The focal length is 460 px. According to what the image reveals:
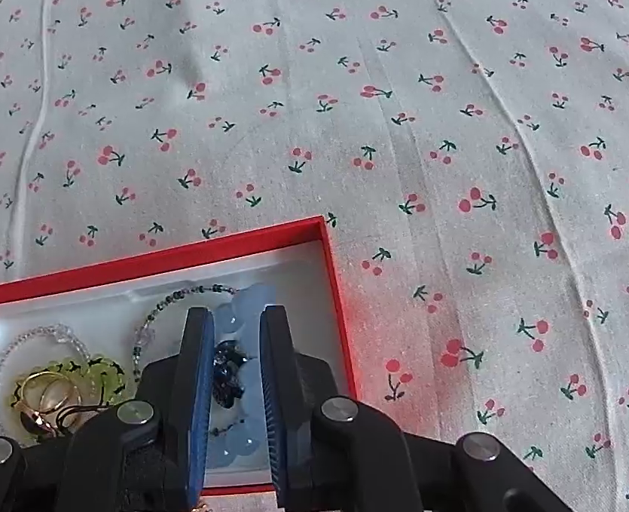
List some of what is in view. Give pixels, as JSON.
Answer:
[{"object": "blue bracelet", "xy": [228, 373]}]

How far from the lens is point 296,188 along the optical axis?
0.236m

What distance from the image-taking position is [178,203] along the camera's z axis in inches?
9.49

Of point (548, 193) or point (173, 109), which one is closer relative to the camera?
point (548, 193)

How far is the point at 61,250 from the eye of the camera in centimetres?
24.3

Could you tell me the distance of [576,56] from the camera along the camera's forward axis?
244 millimetres

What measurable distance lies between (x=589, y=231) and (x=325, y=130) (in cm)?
14.8

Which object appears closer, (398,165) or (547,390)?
(547,390)

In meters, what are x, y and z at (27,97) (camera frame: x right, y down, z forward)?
(-0.225, -0.123, 0.299)

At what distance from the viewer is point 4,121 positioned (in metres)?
0.298

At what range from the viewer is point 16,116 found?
0.297m

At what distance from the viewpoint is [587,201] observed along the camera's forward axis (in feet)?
0.679

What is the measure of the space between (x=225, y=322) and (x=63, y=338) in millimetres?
80

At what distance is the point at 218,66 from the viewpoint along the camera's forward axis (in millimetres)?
274

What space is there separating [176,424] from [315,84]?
22.9cm

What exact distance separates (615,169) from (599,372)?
0.108 metres

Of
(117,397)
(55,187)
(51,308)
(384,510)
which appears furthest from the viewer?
(55,187)

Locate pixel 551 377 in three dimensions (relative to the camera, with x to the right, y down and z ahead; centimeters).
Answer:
(10.4, 5.4, 17.9)
